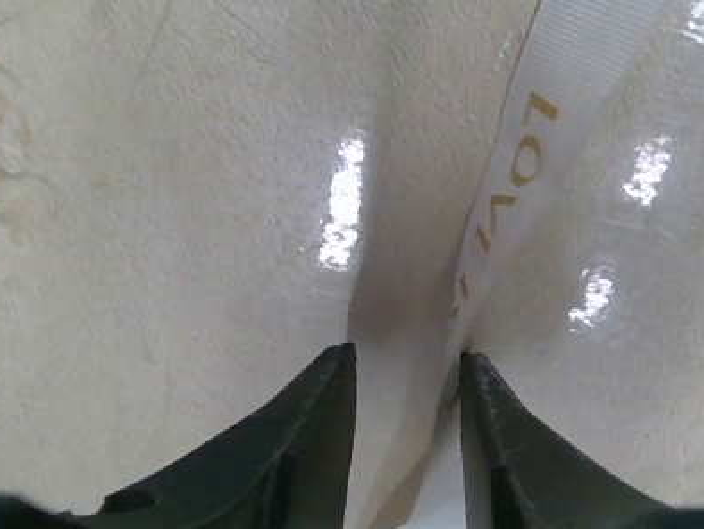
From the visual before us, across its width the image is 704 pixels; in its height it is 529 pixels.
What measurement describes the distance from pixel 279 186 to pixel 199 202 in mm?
18

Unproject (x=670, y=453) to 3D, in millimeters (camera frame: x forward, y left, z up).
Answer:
(154, -74, -44)

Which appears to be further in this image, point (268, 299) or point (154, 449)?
point (154, 449)

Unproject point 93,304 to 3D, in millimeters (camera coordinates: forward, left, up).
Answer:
(168, 58, -9)

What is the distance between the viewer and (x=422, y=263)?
14.6 cm

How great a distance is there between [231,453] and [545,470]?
40 millimetres

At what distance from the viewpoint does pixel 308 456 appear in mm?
94

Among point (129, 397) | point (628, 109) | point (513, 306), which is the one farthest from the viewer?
point (129, 397)

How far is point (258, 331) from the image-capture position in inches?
6.37

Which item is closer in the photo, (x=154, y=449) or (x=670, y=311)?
(x=670, y=311)

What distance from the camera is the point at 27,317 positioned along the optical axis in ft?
0.567

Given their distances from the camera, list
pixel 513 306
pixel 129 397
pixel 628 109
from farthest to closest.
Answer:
pixel 129 397 → pixel 513 306 → pixel 628 109

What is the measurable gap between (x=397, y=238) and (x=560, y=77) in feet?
0.151

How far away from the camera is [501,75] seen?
127 millimetres

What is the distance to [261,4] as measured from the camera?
131 millimetres

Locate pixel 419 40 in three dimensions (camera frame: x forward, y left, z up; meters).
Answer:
(0.127, -0.012, 0.041)

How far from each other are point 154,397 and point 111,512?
107 millimetres

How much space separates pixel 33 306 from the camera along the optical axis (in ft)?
0.562

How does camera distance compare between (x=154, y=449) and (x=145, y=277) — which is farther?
(x=154, y=449)

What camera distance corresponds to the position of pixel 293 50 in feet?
0.436

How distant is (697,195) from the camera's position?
0.420 ft

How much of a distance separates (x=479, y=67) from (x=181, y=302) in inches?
3.31

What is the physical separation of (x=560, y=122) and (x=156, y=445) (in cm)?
12.6
